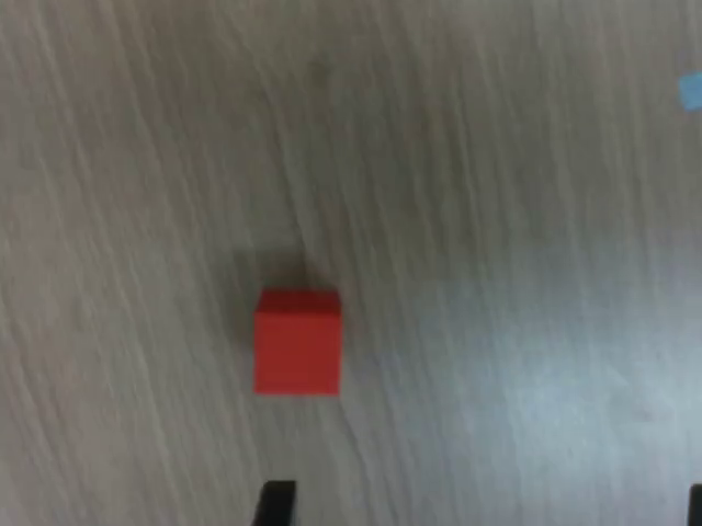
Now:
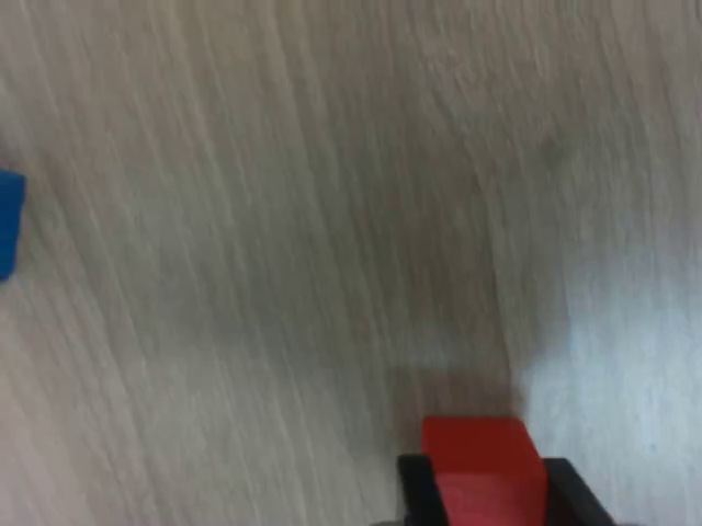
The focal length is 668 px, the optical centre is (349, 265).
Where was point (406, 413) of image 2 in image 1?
[223, 287]
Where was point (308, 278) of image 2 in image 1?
[136, 172]
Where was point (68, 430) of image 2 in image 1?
out of view
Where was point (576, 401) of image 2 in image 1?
[356, 274]
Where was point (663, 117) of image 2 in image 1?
[399, 42]
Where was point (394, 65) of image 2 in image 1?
out of view
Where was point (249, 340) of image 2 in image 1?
[91, 224]
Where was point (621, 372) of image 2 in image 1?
[389, 249]
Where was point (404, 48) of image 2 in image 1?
out of view
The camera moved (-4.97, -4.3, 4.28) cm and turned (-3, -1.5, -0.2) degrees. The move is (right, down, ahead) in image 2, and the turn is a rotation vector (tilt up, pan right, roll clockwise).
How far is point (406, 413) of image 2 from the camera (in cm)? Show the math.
In image 1: (223, 287)
Lens distortion: small
Without the rotation = (223, 287) rotated by (3, 1.5, 0.2) degrees = (241, 252)
Shift in x = 241 - 406 = -165 px
Pixels from centre = 241 - 349 = -108 px
Depth = (focal length * move right - pixels from centre * move ahead) / shift = (668 * (-4.97) - (-108) * 4.28) / (-165) = (-3319.96 - (-462.24)) / (-165) = -2857.72 / (-165) = 17.3 cm
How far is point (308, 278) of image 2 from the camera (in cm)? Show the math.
In image 1: (136, 172)
Lens distortion: small
Without the rotation = (136, 172) rotated by (3, 1.5, 0.2) degrees = (154, 136)
Shift in x = 154 - 308 = -154 px
Pixels from centre = 154 - 349 = -195 px
Depth = (focal length * move right - pixels from centre * move ahead) / shift = (668 * (-4.97) - (-195) * 4.28) / (-154) = (-3319.96 - (-834.6)) / (-154) = -2485.36 / (-154) = 16.1 cm
